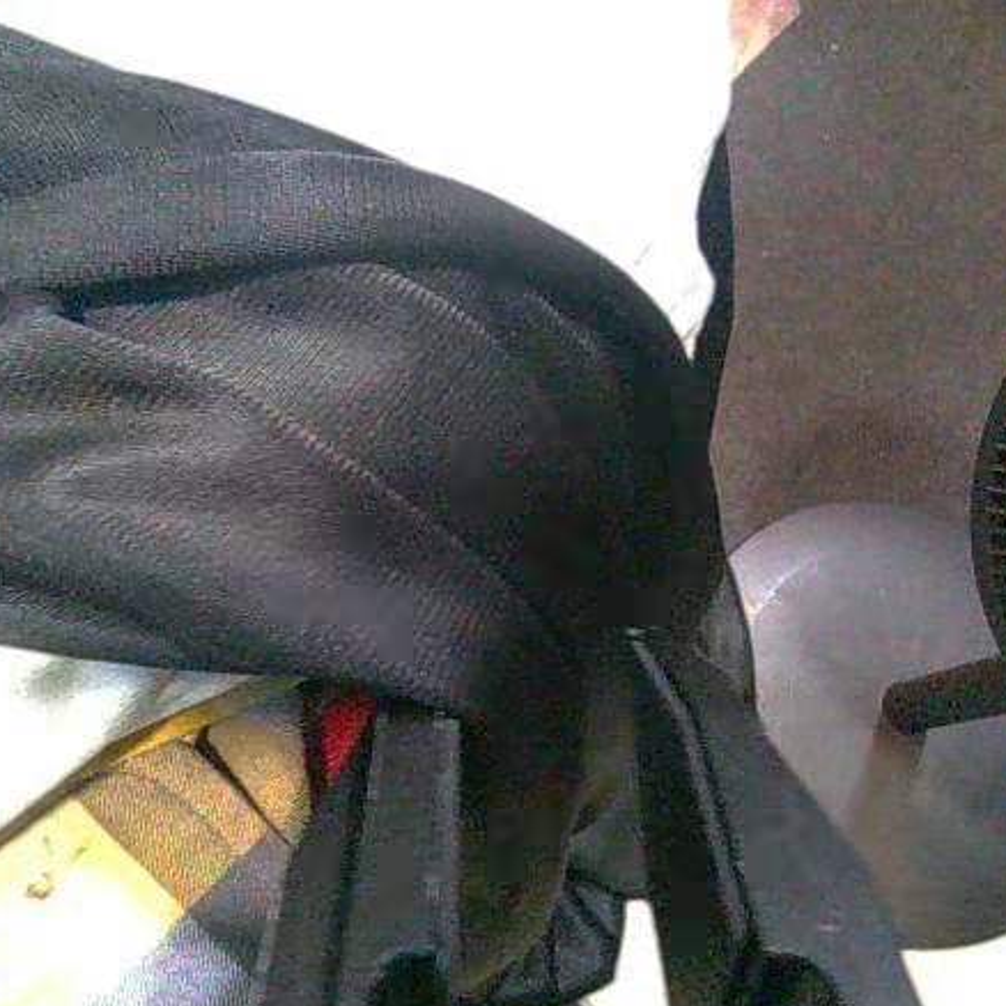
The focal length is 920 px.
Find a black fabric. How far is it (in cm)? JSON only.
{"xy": [111, 366], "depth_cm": 8.5}
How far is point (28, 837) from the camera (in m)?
0.104
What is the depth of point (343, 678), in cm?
8.5
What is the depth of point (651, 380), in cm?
13.0
